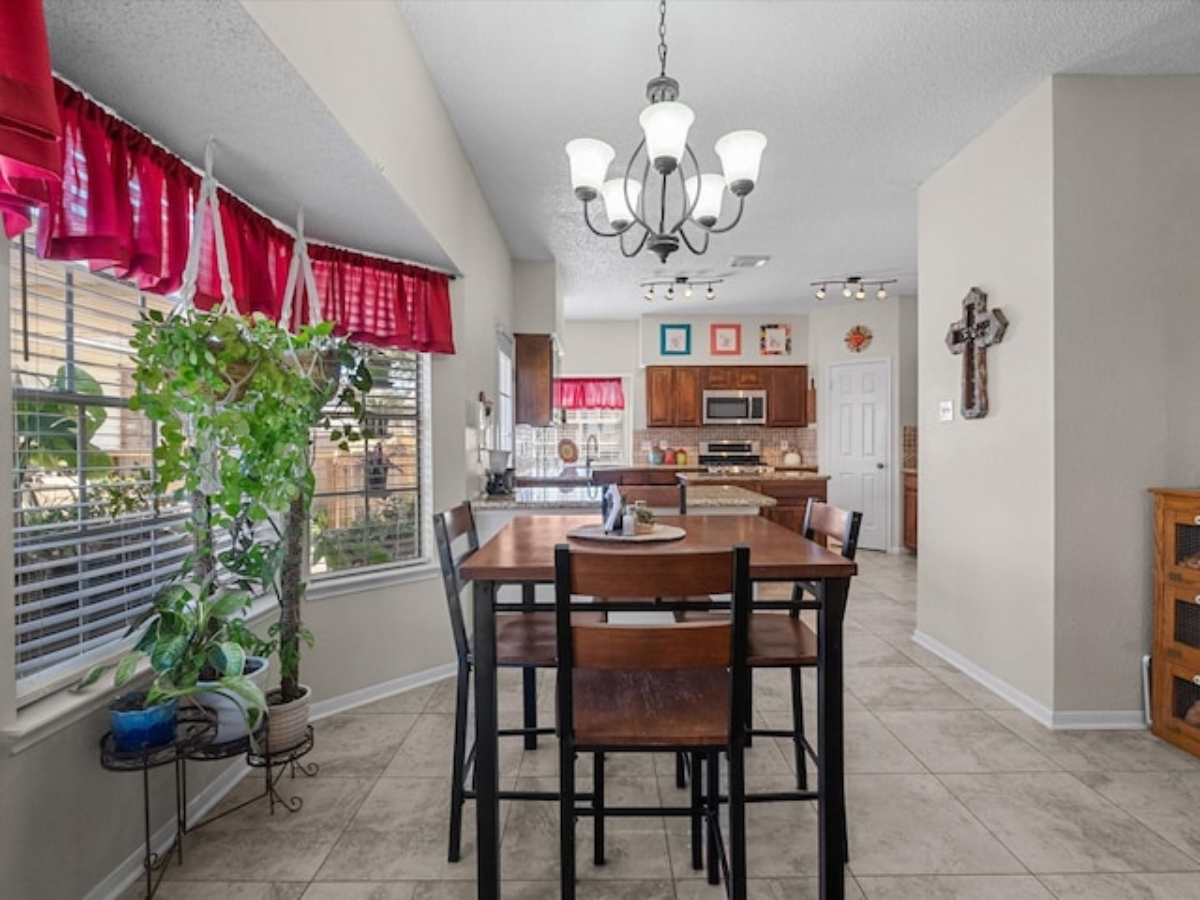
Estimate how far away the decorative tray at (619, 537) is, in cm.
206.2
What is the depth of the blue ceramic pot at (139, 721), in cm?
155.6
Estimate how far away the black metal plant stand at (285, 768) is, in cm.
209.6
